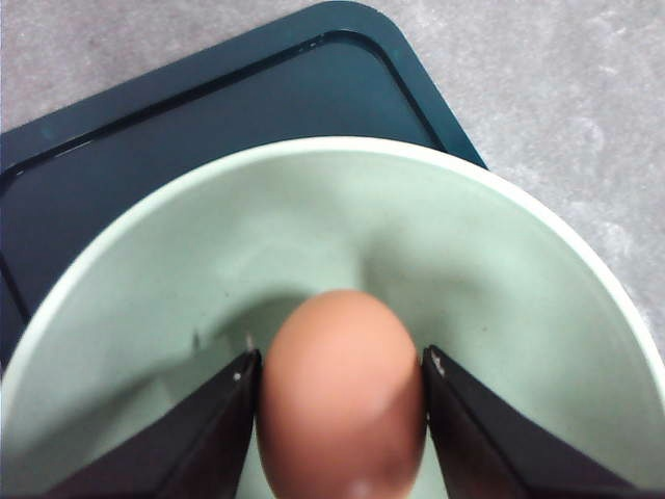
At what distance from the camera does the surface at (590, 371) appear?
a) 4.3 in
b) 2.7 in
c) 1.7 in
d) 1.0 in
a)
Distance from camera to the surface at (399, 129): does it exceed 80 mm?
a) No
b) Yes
b)
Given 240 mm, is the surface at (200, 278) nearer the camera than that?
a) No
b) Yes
b)
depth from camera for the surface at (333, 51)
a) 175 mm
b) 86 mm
a)
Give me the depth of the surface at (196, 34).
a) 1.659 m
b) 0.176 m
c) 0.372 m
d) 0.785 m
b)
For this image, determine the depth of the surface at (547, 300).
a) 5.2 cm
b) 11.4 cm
b)
